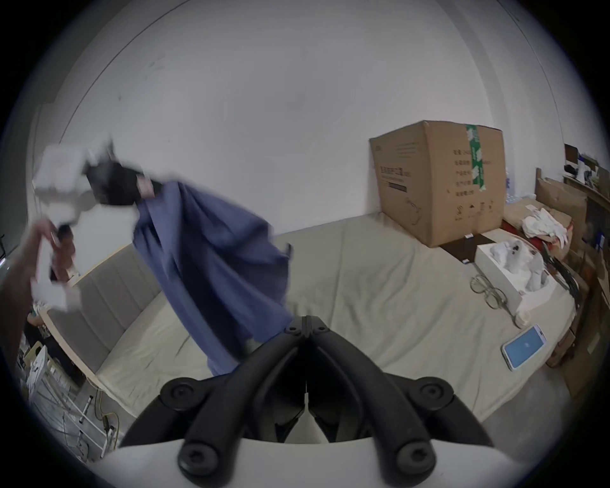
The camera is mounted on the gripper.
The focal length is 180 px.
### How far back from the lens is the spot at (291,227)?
Depth: 123.1 centimeters.

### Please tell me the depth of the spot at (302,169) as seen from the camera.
The camera is 107.5 centimeters from the spot at (302,169).

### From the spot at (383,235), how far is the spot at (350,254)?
~22.7 centimeters

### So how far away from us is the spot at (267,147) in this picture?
Around 101.5 centimeters.

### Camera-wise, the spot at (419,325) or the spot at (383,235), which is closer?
The spot at (419,325).

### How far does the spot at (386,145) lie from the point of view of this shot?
Around 79.8 centimeters.

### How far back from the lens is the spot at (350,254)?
The depth is 75.0 centimeters.

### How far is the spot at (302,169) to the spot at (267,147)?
Somewhere around 27.0 centimeters.

